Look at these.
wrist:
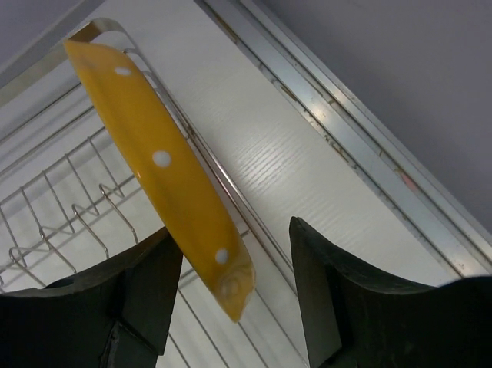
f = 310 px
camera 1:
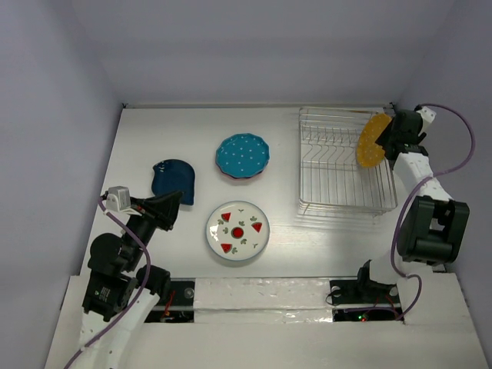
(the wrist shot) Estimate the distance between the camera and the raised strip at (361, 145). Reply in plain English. Around 0.310m.
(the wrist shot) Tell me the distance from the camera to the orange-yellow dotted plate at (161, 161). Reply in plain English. The camera is 0.116m from the orange-yellow dotted plate at (161, 161).
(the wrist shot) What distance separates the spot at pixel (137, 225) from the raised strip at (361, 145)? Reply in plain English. About 0.246m apart.
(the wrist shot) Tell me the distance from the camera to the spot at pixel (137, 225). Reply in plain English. Its depth is about 0.317m.
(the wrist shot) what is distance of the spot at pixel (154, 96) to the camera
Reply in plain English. Roughly 0.129m from the viewpoint.
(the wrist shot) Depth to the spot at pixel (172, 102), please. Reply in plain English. Roughly 0.333m from the viewpoint.
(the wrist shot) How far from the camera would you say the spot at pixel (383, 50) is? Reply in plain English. Close to 0.246m.
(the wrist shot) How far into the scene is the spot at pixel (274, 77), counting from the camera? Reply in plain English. It's roughly 0.334m from the lens.
